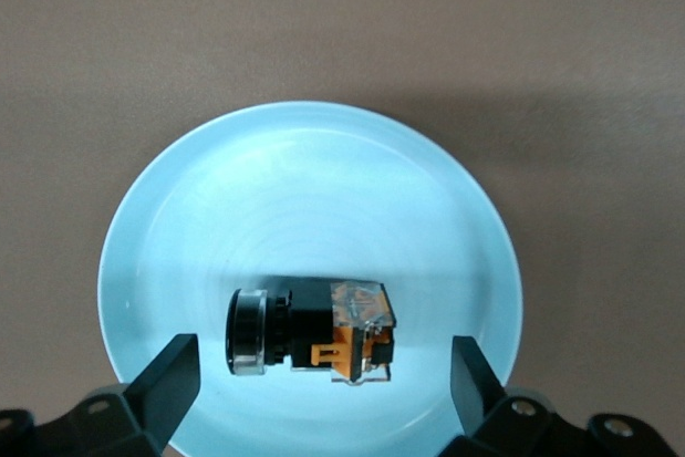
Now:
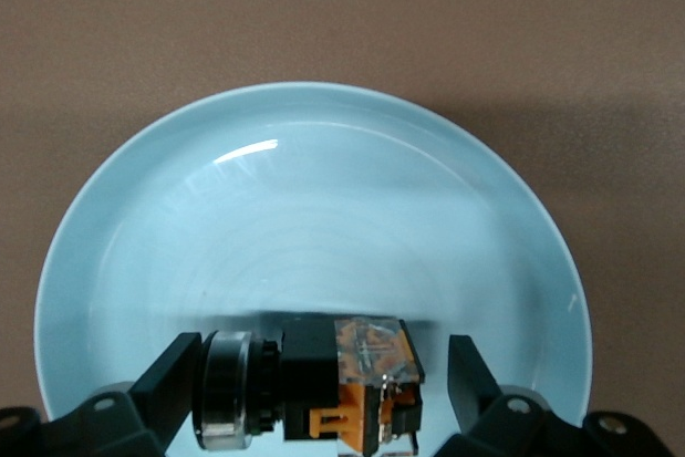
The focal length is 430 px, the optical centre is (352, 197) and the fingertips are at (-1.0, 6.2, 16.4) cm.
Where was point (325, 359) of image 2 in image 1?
[323, 310]
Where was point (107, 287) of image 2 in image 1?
[152, 254]
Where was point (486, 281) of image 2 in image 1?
[447, 255]
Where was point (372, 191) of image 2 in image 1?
[361, 184]
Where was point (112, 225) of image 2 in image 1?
[155, 206]
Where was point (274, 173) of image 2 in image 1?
[285, 168]
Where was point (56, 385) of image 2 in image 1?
[113, 328]
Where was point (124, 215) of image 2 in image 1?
[165, 199]
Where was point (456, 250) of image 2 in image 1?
[424, 231]
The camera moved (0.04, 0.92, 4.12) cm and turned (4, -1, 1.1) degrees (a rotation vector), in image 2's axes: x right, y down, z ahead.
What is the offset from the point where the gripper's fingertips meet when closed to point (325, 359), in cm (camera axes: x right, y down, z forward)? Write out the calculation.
In image 1: (323, 310)
Lens distortion: small
Without the rotation = (323, 310) rotated by (-4, 1, -1.1) degrees = (333, 343)
Disparity in y = 343 - 359 = -16 px
Pixels from centre = 343 - 197 = 146 px
Depth = (focal length · move down - pixels from centre · move ahead) / disparity = (430 · 0.92 - 146 · 4.12) / (-16) = (395.6 - 601.52) / (-16) = -205.92 / (-16) = 12.9 cm
Right of the camera = (x - centre x) · depth / focal length = (325 - 352) · 12.9 / 430 = -0.8 cm
Down from the camera = (y - centre y) · depth / focal length = (359 - 197) · 12.9 / 430 = 4.9 cm
Offset = (right, down, depth) - fingertips = (-0.8, 4.9, 12.9) - (-1.0, 6.2, 16.4) = (0.2, -1.3, -3.5) cm
Is that point where the fingertips would close? maybe
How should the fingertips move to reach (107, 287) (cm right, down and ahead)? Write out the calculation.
In image 1: (152, 254)
Lens distortion: small
Without the rotation = (152, 254) rotated by (-4, 1, -1.1) degrees = (160, 288)
Disparity in x = 160 - 107 = 53 px
Pixels from centre = 160 - 352 = -192 px
Depth = (focal length · move right - pixels from centre · move ahead) / disparity = (430 · 0.04 - (-192) · 4.12) / 53 = (17.2 - (-791.04)) / 53 = 808.24 / 53 = 15.2 cm
Right of the camera = (x - centre x) · depth / focal length = (107 - 352) · 15.2 / 430 = -8.7 cm
Down from the camera = (y - centre y) · depth / focal length = (287 - 197) · 15.2 / 430 = 3.2 cm
Offset = (right, down, depth) - fingertips = (-8.7, 3.2, 15.2) - (-1.0, 6.2, 16.4) = (-7.7, -3.0, -1.2) cm
Is that point where the fingertips would close? no
